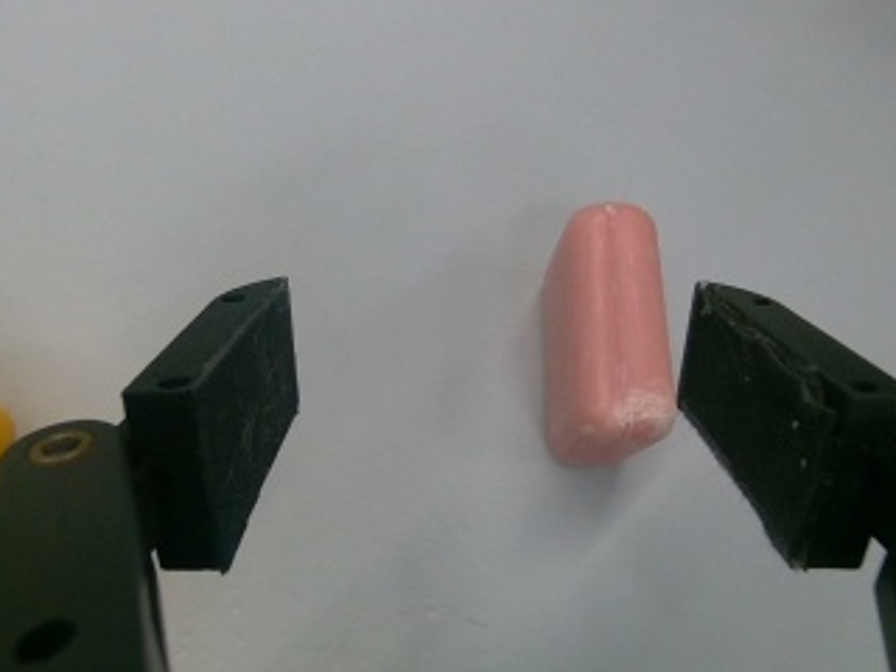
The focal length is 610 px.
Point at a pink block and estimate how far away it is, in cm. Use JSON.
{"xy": [609, 371], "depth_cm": 17.3}
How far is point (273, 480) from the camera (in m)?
0.21
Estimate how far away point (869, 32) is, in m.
0.30
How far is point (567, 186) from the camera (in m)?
0.26
